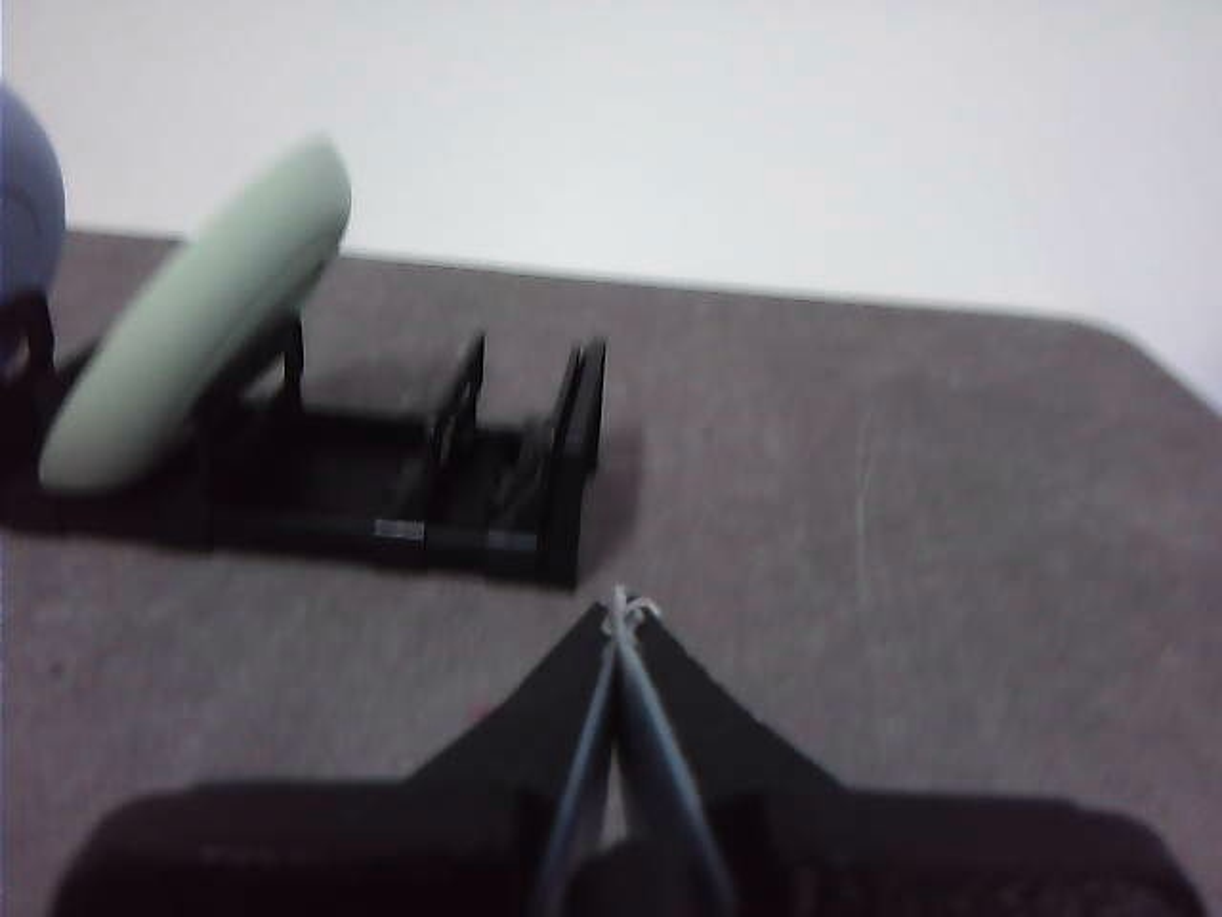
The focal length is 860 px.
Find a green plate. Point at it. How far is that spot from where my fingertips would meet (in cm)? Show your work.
Where the fingertips would meet: at (625, 621), depth: about 13.4 cm
Green plate: at (193, 335), depth: about 32.1 cm
Forward = object depth - fingertip depth = 32.1 - 13.4 = 18.7 cm
Right of the fingertips: about -16.0 cm
Down from the fingertips: about -7.1 cm
Total distance = sqrt(forward^2 + right^2 + down^2) = sqrt(18.7^2 + (-16.0)^2 + (-7.1)^2) = 25.6 cm
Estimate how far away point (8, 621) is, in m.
0.342
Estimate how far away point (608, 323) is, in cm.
67.9
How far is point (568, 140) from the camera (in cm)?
73.2
